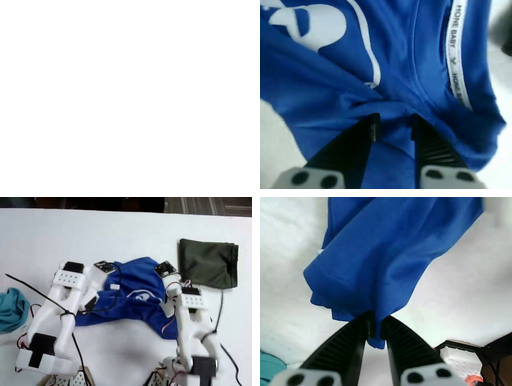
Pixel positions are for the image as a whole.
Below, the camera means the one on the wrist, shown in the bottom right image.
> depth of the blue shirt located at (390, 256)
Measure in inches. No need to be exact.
5 inches
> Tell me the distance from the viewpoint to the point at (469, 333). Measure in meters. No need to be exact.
0.22 meters
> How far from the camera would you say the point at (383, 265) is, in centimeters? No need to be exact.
14 centimeters
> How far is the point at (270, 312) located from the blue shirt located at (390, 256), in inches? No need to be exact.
5 inches
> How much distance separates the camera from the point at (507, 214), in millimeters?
147 millimeters
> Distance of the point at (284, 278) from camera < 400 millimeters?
yes
